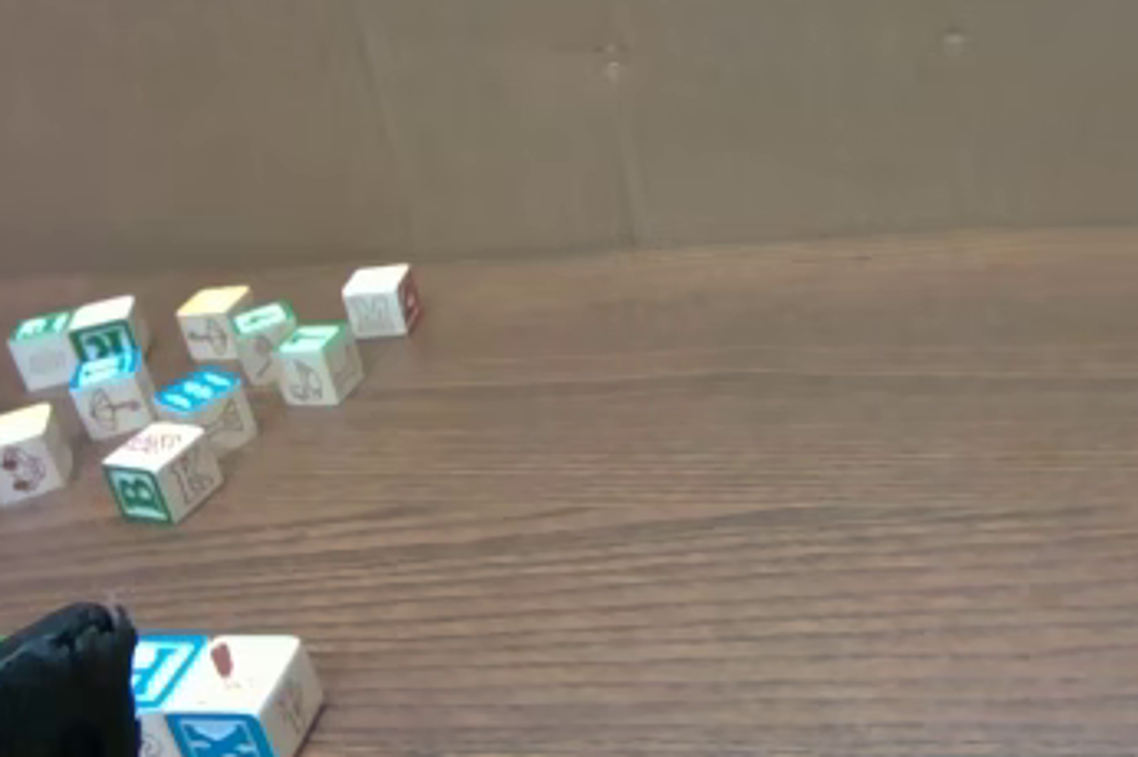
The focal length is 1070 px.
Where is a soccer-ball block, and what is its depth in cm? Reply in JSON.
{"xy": [24, 449], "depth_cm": 47.4}
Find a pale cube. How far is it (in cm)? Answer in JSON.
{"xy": [162, 465], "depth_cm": 44.0}
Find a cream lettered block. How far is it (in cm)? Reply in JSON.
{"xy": [241, 709], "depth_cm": 31.1}
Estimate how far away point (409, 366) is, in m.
0.557
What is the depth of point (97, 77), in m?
0.690
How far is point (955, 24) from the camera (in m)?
0.574
